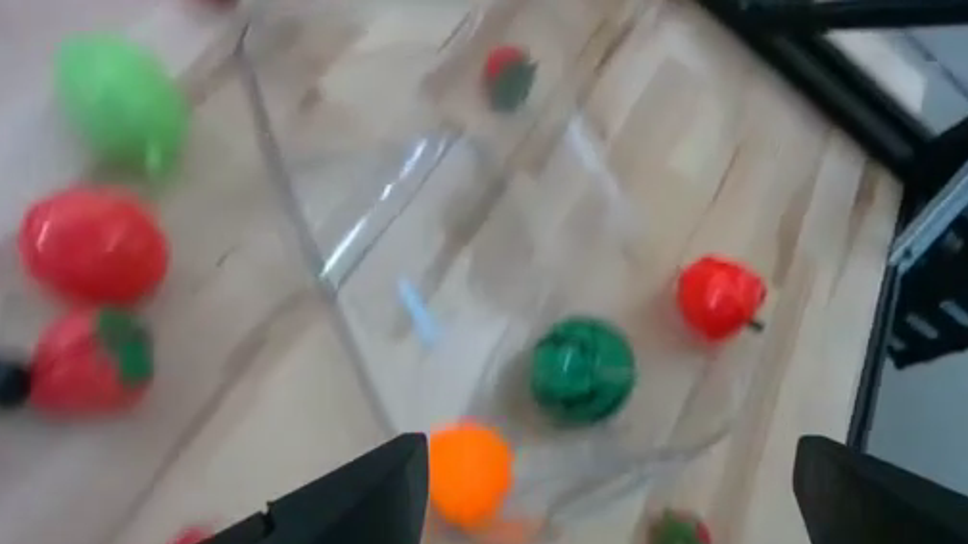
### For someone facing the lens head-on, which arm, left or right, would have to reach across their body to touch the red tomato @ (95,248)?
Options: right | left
left

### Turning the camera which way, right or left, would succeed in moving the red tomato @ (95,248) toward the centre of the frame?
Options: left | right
left

